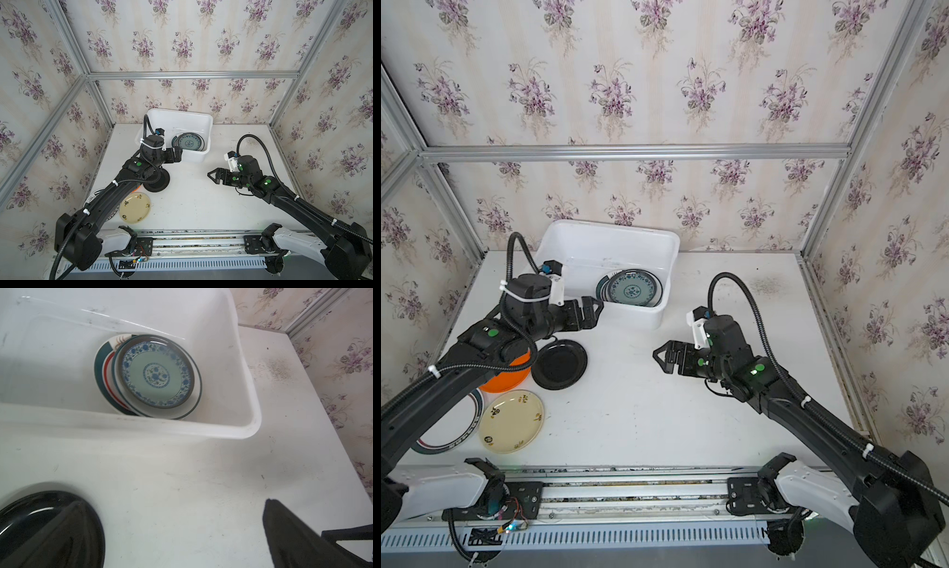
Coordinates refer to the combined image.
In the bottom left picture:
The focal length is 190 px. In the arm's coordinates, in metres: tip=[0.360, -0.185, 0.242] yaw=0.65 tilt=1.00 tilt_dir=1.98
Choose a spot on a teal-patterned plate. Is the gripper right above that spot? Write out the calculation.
Teal-patterned plate: pixel (156, 375)
Going straight down, the gripper lands at: (123, 511)
Gap right in the image: about 0.033 m
Gap up in the image: about 0.229 m
Image right, in the arm's axes = (cos(yaw), sin(yaw)) = (cos(0.65), sin(0.65)) = (0.796, 0.605)
Image up, in the arm's axes = (-sin(yaw), cos(yaw)) = (-0.605, 0.796)
Move = gap right * image right + gap up * image up = 0.033 * (0.796, 0.605) + 0.229 * (-0.605, 0.796) = (-0.112, 0.202) m
Target = tip + move = (0.360, -0.185) + (-0.112, 0.202) = (0.248, 0.017) m
Distance to move = sqrt((-0.112)^2 + 0.202^2) = 0.231 m
Lined up (within 0.02 m)? 0.231 >= 0.02, so no
